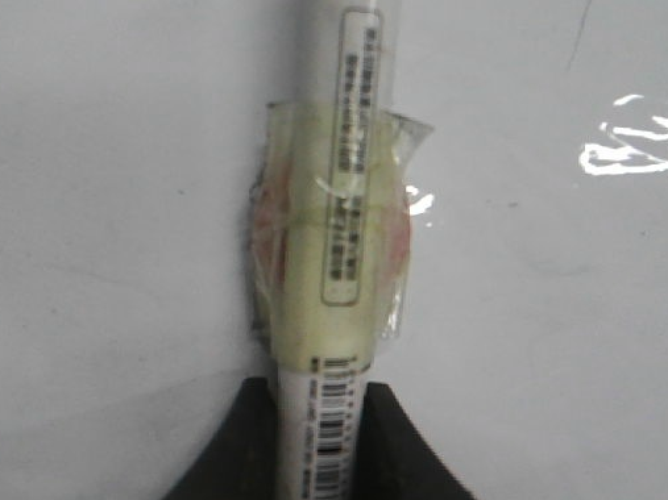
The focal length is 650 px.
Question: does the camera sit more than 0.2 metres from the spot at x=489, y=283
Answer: Nope.

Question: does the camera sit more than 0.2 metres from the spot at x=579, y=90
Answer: Nope.

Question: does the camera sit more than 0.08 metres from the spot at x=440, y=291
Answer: Yep.

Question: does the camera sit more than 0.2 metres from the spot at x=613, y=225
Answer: Nope.

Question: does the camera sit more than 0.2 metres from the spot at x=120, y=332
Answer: Nope.

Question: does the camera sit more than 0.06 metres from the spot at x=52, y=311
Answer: Yep.

